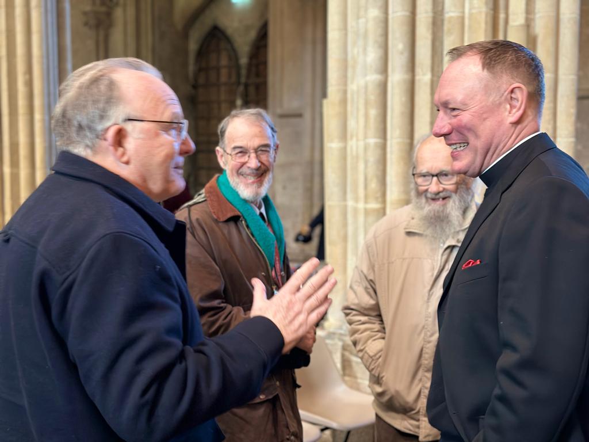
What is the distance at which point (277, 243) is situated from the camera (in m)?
2.81

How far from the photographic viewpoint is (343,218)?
189 inches

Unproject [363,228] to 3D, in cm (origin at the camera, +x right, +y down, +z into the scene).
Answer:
(47, 5, 444)

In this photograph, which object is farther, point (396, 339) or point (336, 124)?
point (336, 124)

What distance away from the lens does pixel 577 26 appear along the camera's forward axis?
4.06 metres

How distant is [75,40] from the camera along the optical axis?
39.3 feet

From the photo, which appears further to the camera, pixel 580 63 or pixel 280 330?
pixel 580 63

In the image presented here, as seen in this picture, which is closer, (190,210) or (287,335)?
(287,335)

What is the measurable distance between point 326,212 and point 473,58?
3249 millimetres

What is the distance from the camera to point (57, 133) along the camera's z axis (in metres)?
1.48

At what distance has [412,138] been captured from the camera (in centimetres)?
427

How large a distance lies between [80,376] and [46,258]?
0.80 feet

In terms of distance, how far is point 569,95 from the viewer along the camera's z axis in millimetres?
4094

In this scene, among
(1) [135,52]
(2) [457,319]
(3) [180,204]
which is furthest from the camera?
(1) [135,52]

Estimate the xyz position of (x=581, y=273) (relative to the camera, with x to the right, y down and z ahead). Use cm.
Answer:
(60, 11, 136)

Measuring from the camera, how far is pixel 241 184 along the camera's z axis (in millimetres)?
2777

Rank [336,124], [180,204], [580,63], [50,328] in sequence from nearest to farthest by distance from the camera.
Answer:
[50,328], [180,204], [336,124], [580,63]

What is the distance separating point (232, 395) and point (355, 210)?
329 centimetres

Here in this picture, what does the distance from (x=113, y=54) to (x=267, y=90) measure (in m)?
3.02

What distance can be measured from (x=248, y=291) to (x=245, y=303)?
1.9 inches

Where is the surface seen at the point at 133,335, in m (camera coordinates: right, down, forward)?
(-0.31, 0.22, 1.24)

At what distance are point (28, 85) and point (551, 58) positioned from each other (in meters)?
4.83

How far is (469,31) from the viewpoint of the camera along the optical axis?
13.5 feet
